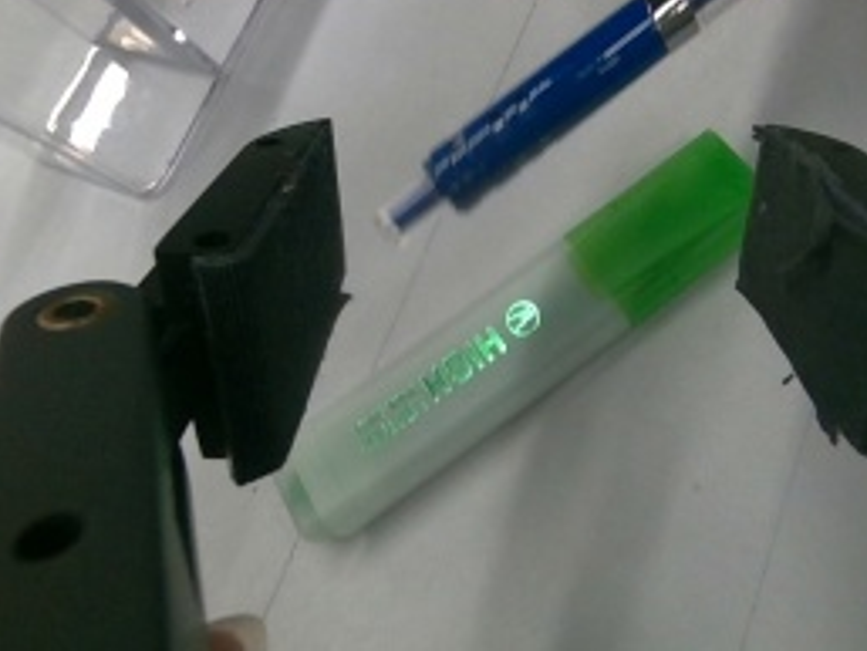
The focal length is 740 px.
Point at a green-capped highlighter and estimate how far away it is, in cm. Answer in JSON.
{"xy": [399, 426], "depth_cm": 15.1}
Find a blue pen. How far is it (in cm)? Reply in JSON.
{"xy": [652, 25], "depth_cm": 11.8}
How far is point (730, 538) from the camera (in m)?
0.14
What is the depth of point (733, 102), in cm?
17.0
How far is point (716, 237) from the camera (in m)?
0.15
